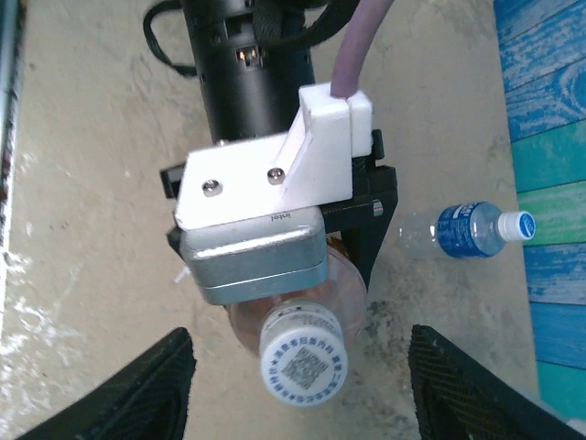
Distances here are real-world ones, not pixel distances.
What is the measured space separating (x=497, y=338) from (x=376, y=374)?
0.234 meters

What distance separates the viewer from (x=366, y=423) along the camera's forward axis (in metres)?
0.429

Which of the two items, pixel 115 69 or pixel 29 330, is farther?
pixel 115 69

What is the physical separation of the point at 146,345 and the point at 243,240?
0.964 feet

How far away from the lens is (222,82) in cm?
15.5

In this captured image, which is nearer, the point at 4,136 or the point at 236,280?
the point at 236,280

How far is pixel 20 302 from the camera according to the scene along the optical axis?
11.90 inches

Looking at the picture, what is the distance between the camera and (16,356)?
29.6cm

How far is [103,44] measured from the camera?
0.360 meters

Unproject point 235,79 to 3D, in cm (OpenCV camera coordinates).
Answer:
(-2.4, -5.9, 15.3)

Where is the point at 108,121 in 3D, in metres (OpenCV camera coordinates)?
(-0.182, -0.095, 0.352)

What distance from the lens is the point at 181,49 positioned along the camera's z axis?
15.50 inches

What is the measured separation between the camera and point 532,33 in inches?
24.58

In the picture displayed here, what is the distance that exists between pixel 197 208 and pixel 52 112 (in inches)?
12.47

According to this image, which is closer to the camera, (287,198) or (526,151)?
(287,198)

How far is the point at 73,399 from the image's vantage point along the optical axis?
309 millimetres

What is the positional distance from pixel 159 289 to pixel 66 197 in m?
0.120

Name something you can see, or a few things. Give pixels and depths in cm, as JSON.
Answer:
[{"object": "mount", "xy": [316, 148], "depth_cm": 9.5}]
